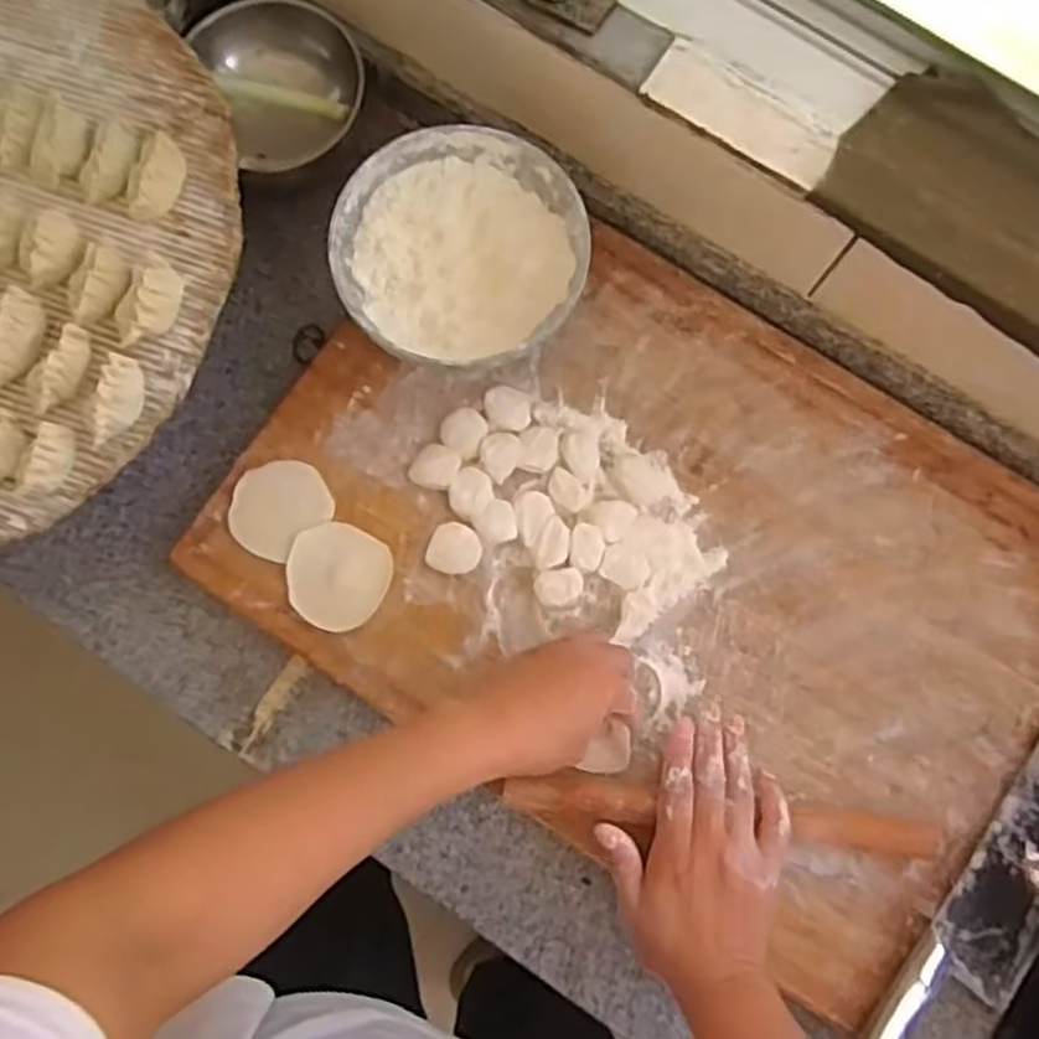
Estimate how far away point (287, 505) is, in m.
0.612
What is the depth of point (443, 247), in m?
0.577
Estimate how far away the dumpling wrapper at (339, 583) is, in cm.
60.4
